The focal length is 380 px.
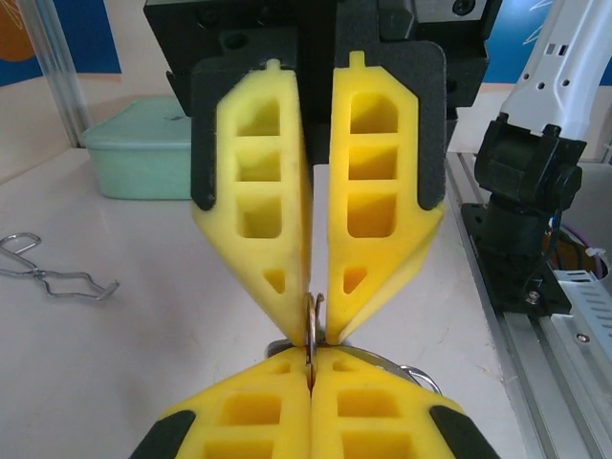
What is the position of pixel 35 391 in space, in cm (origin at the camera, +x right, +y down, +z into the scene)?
(-21.1, 12.7, 29.0)

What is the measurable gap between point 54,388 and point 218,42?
310mm

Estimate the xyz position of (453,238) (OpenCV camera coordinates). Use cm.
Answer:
(18.0, 1.2, 46.0)

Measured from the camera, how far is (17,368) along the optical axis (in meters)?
0.308

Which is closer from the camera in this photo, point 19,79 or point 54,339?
point 54,339

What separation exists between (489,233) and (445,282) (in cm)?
7.9

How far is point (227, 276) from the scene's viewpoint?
404 mm

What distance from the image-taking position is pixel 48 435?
0.261 m

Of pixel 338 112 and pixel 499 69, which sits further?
pixel 499 69

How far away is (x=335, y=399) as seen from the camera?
0.069 meters

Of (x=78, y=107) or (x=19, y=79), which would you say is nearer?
(x=19, y=79)

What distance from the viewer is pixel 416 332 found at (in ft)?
1.103

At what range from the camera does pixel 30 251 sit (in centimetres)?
44.7

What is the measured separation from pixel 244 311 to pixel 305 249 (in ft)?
0.937

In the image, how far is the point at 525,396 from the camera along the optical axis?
282 millimetres

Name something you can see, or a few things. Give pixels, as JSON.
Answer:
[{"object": "keyring", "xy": [312, 323]}]

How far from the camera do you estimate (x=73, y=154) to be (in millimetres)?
715

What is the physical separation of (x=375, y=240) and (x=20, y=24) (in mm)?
863
